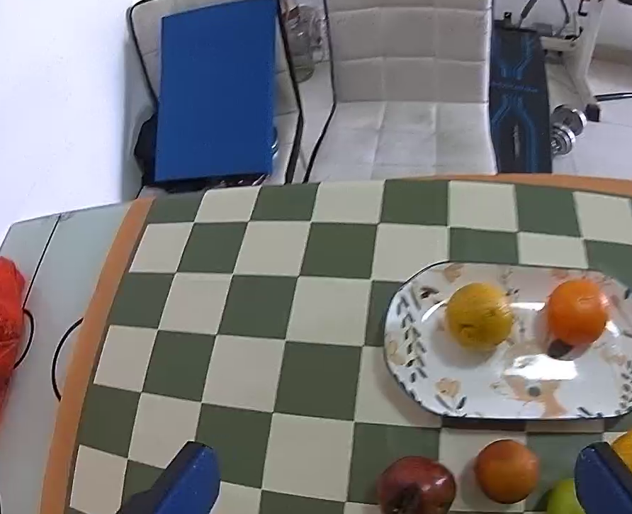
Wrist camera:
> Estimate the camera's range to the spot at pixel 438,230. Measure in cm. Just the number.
48.0
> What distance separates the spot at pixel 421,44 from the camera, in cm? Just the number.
96.7
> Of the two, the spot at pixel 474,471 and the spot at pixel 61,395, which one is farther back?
spot at pixel 61,395
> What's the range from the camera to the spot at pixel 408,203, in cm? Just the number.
51.0
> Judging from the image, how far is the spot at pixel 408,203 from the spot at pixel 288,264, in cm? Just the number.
16.0
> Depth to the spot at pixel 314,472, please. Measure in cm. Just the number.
36.2
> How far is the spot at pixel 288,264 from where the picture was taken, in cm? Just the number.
49.4
